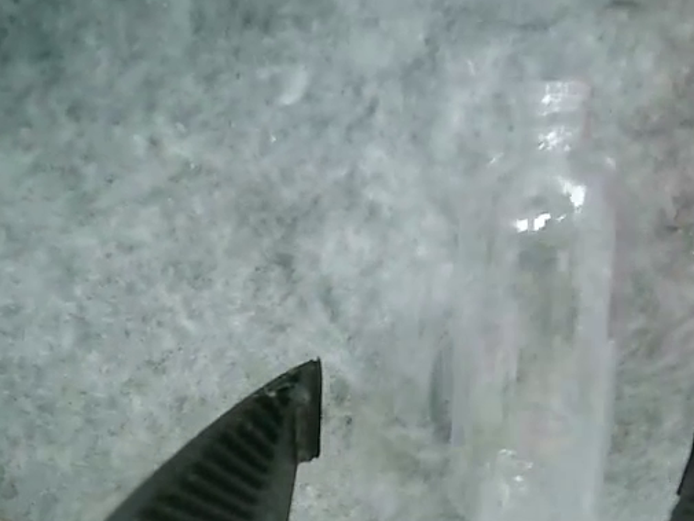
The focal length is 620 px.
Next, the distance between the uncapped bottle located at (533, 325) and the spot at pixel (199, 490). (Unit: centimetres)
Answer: Roughly 11.8 cm.
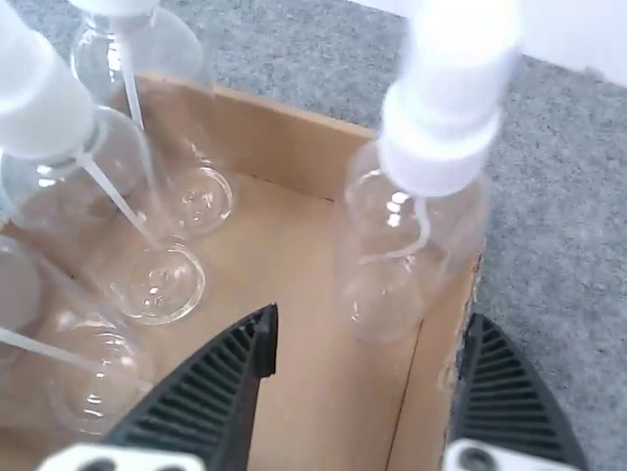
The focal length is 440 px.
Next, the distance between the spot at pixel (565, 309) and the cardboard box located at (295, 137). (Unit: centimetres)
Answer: Roughly 14.3 cm.
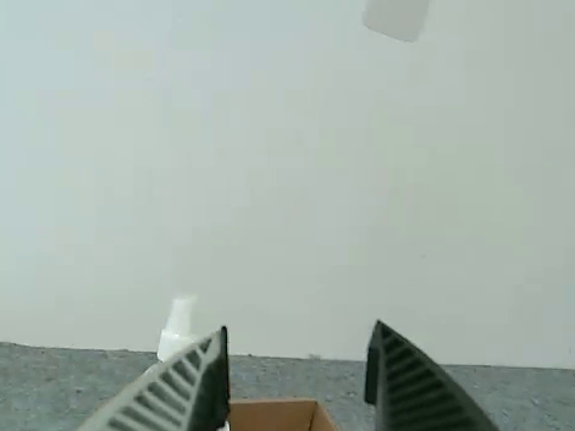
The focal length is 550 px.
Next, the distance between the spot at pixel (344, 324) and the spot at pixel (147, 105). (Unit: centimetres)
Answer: Roughly 29.7 cm.
